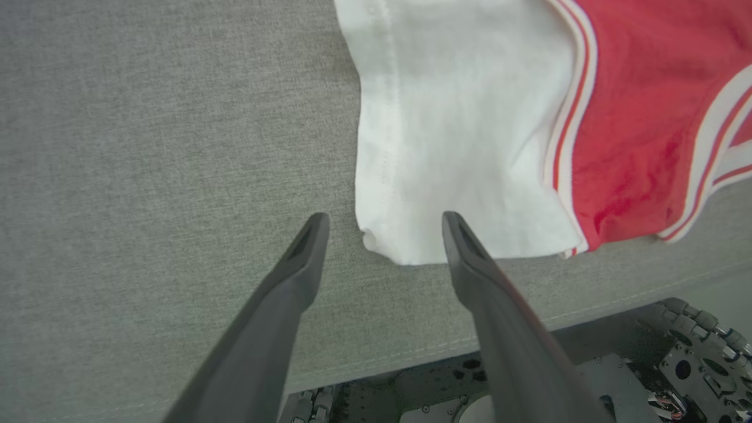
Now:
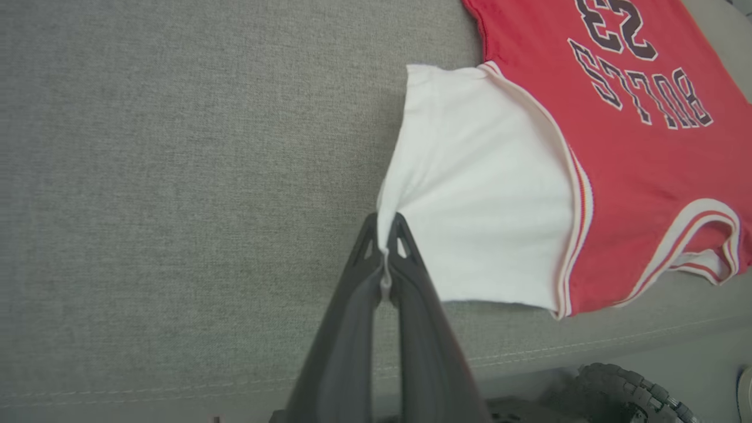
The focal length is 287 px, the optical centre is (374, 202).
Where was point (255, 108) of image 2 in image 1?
[59, 108]
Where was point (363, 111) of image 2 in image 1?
[193, 74]
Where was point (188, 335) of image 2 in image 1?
[71, 372]
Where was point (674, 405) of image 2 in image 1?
[724, 333]
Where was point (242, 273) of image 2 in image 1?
[98, 305]
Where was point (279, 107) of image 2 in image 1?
[85, 98]
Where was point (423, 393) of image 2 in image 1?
on the gripper
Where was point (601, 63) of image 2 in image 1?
out of view
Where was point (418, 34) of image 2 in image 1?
out of view
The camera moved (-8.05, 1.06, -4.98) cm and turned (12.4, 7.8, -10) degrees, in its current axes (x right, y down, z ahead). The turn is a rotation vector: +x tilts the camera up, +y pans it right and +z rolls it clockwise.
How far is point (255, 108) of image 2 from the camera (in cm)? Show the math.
Same point in image 1: (59, 108)
Lens distortion: too large to triangulate
Depth by eye ~ 15.7 cm
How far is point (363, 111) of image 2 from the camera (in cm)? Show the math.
Same point in image 1: (193, 74)
Lens distortion: small
Corrected for the turn = (193, 74) rotated by (-12.4, -7.8, 10) degrees = (173, 102)
Disparity in x = 173 - 363 = -190 px
Pixels from centre = 173 - 374 = -201 px
Depth = (focal length * move right - pixels from centre * move ahead) / disparity = (287 * (-8.05) - (-201) * (-4.98)) / (-190) = (-2310.35 - 1000.98) / (-190) = -3311.33 / (-190) = 17.4 cm
